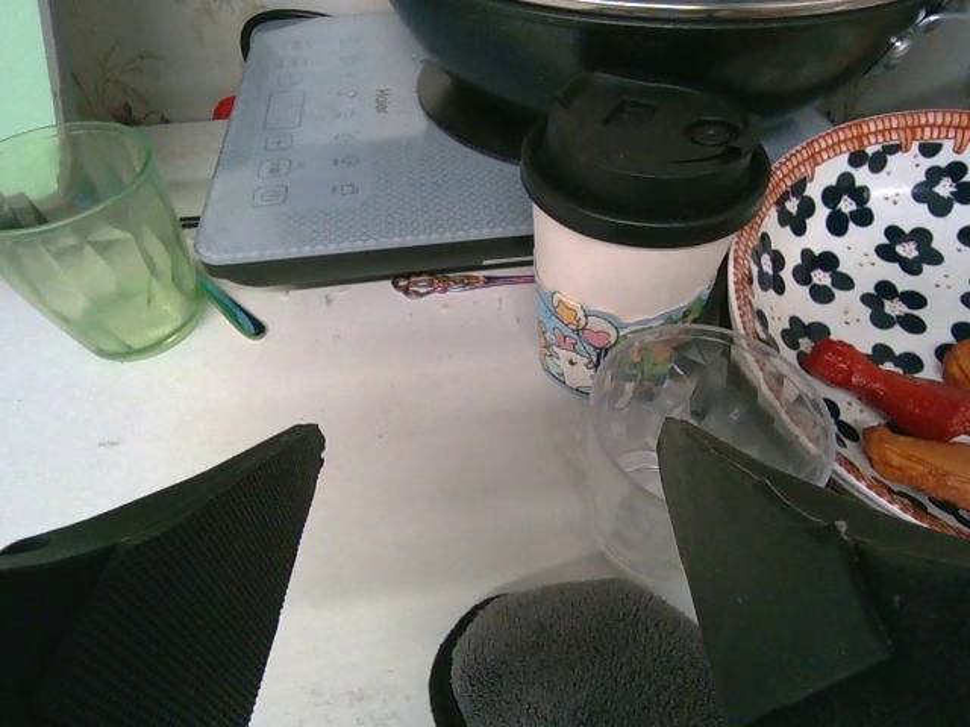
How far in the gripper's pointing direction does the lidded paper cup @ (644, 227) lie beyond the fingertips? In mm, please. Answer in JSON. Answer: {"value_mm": 74}
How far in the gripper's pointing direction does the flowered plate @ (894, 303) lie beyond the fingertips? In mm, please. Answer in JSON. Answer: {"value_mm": 112}
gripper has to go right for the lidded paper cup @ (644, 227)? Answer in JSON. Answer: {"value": true}
